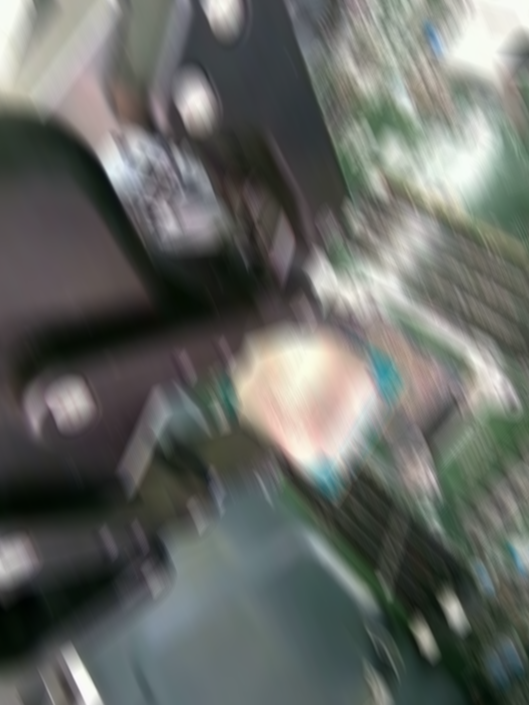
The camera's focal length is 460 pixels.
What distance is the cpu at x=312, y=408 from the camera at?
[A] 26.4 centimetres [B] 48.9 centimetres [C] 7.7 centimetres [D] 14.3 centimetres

[D] 14.3 centimetres

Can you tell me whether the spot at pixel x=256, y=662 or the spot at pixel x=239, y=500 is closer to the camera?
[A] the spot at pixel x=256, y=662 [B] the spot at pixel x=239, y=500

[A] the spot at pixel x=256, y=662

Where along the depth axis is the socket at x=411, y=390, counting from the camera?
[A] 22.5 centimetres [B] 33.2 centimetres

[A] 22.5 centimetres

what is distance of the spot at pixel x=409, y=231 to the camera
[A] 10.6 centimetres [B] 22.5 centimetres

[B] 22.5 centimetres

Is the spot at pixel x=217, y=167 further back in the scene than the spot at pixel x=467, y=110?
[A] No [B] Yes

[A] No

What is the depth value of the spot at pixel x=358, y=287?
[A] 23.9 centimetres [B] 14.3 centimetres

[A] 23.9 centimetres

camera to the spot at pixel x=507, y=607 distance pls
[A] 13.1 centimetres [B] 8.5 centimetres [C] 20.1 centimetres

[C] 20.1 centimetres

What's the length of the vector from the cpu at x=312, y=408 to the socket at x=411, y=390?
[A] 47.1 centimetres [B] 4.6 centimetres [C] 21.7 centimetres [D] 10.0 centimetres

[D] 10.0 centimetres

